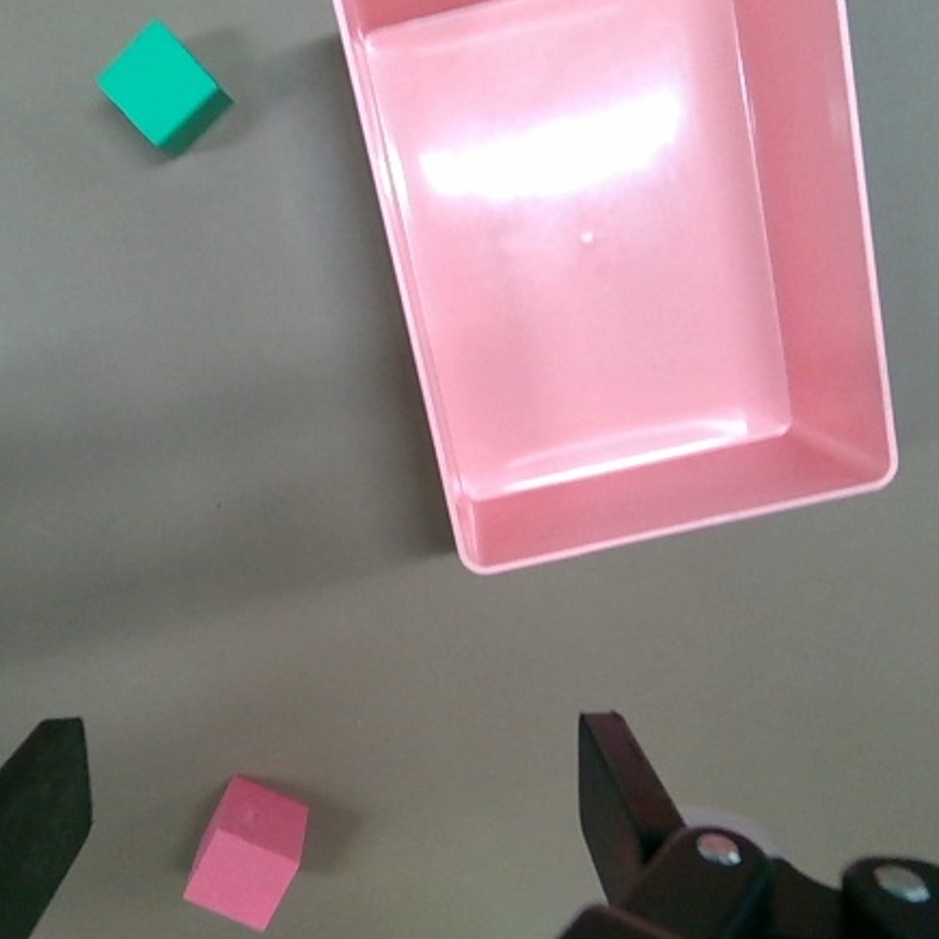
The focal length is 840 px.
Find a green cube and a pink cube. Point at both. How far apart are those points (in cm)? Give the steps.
Green cube: at (165, 87), depth: about 45.7 cm
Pink cube: at (249, 853), depth: about 54.3 cm
Difference across the image: about 46.7 cm
Depth difference = 54.3 - 45.7 = 8.6 cm
Straight-line distance = sqrt(difference across the image^2 + depth difference^2) = sqrt(46.7^2 + 8.6^2) = 47.5 cm
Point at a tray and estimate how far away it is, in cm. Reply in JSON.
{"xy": [417, 333], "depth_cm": 44.6}
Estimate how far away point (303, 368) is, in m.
0.536
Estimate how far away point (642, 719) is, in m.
0.585
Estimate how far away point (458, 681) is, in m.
0.580
